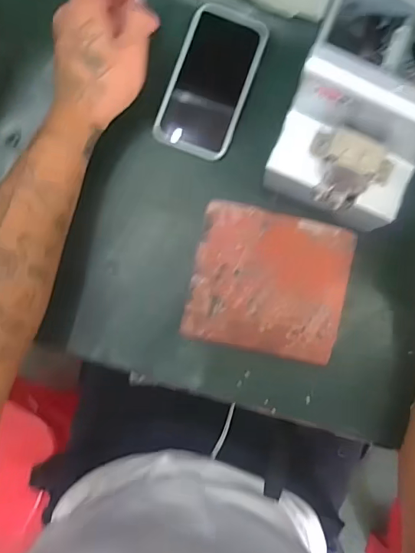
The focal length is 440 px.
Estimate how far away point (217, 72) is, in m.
0.45
